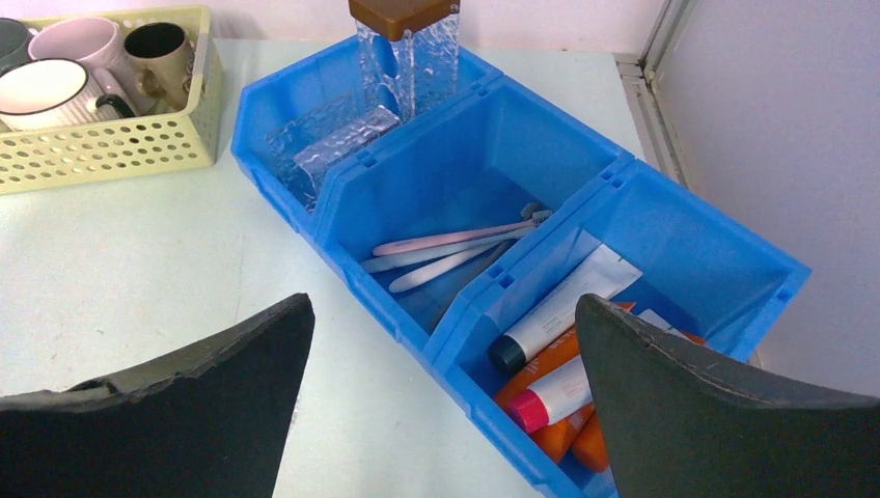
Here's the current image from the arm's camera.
Lining my fingers up with the blue bin at (719,284) takes a sideways move of 9.1 in right.
The remaining forward travel before the fingers are even with the blue bin at (719,284) is 5.2 in.
